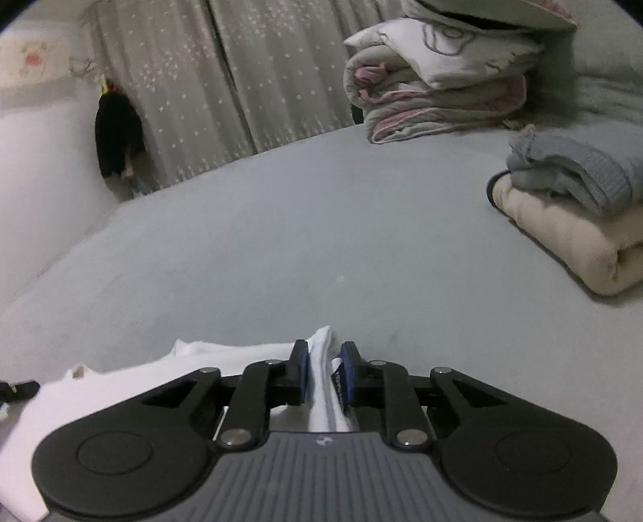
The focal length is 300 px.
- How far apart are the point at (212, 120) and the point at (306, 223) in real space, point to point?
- 239.9 centimeters
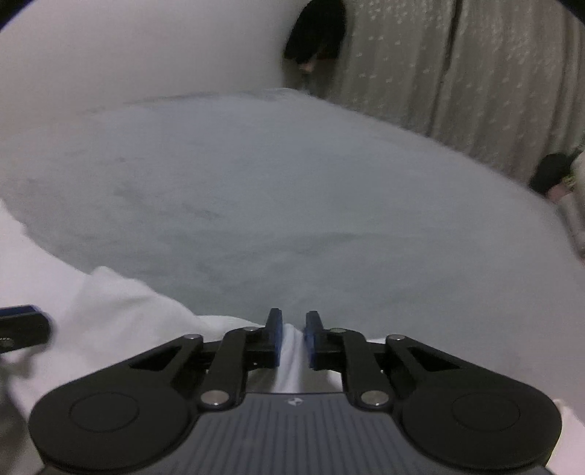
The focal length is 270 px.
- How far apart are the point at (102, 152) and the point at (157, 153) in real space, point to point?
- 10.8 centimeters
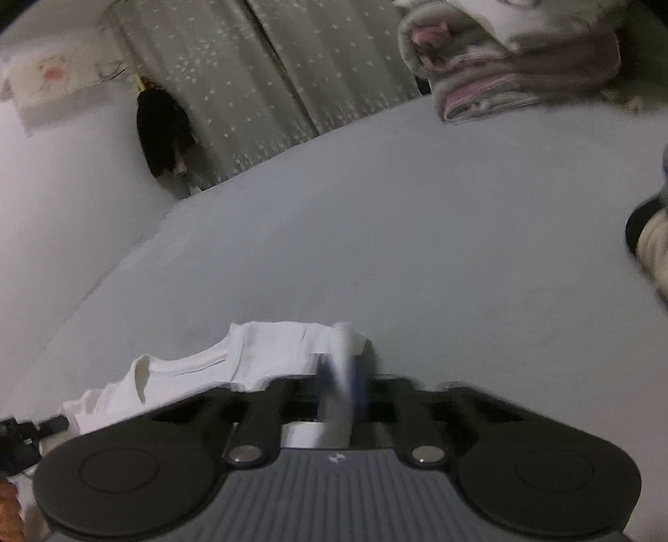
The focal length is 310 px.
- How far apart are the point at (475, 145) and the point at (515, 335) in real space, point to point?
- 34.8 centimeters
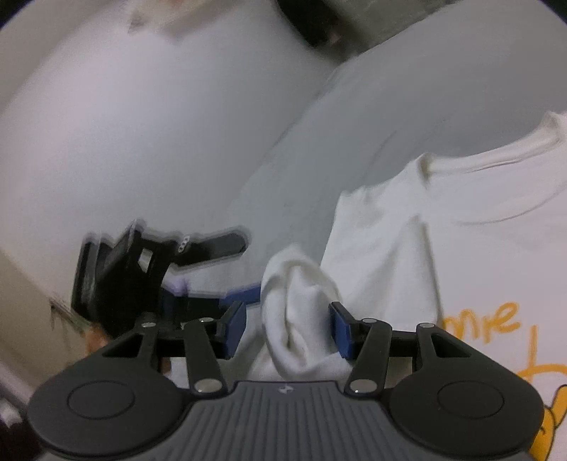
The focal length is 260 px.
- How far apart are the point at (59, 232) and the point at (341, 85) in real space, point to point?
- 194.4 centimeters
